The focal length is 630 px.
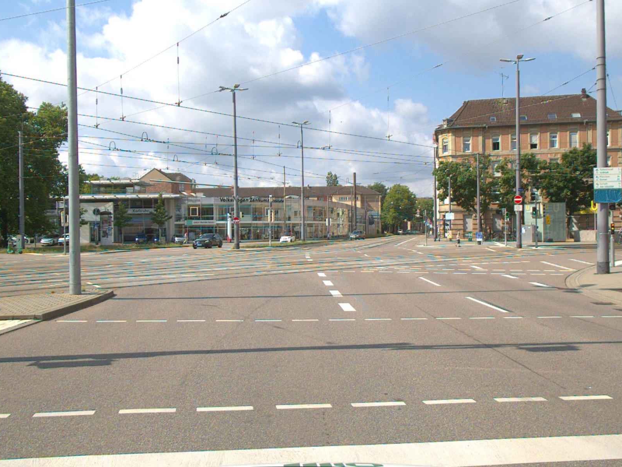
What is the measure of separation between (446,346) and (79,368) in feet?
16.1

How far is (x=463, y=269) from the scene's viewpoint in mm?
25618

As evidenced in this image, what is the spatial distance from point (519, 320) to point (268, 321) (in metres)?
4.66

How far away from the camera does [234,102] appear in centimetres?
5576

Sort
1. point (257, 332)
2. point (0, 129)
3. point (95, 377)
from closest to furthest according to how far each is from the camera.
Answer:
point (95, 377)
point (257, 332)
point (0, 129)

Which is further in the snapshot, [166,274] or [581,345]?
[166,274]

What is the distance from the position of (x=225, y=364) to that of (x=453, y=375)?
8.71 feet

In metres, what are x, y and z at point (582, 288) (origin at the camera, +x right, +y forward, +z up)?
(7.91, 18.48, -1.54)

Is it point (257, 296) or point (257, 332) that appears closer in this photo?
point (257, 332)

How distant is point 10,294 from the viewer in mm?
15996

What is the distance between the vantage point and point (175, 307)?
13.5 meters

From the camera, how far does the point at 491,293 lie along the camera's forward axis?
672 inches

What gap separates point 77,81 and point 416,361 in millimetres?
10554

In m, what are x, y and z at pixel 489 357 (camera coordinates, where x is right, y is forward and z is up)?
(2.32, 8.20, -1.52)

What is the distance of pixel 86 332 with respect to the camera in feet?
32.4

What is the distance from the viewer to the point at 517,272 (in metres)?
25.0

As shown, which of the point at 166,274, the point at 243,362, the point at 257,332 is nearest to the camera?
the point at 243,362

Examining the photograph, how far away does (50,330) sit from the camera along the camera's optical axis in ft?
32.4

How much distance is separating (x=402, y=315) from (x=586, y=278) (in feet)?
38.9

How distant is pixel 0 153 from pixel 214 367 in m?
65.5

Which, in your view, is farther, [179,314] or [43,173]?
[43,173]

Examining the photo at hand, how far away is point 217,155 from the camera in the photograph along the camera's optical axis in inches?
1286

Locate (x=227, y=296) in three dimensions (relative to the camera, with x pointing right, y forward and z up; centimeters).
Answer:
(-210, 1566, -150)
